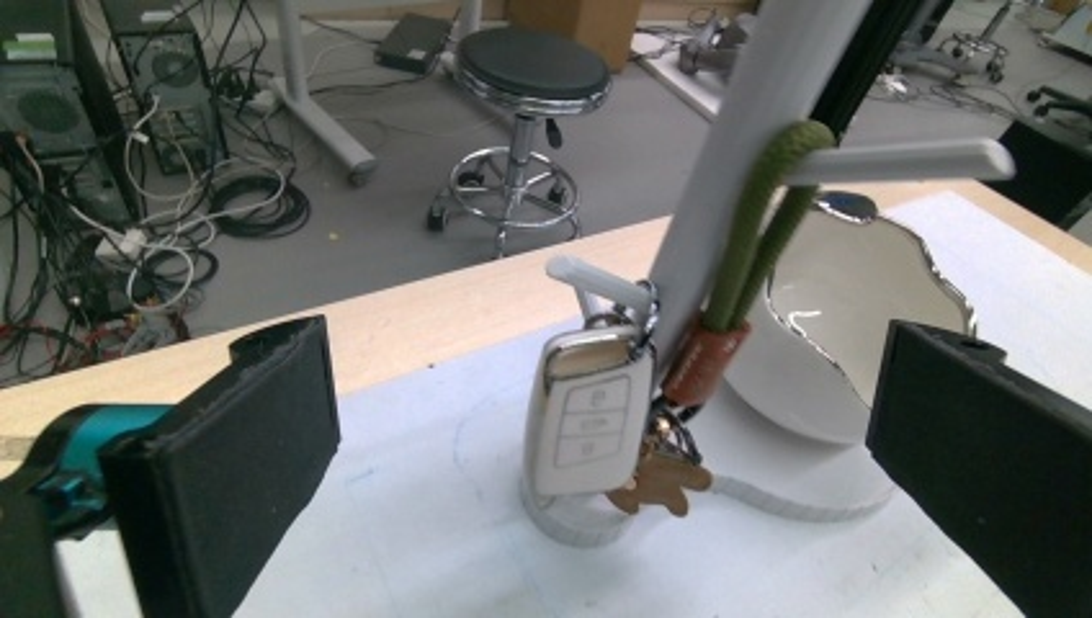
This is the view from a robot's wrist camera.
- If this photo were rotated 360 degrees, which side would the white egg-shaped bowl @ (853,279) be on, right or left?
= right
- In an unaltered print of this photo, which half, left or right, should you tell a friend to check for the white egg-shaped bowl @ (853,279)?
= right
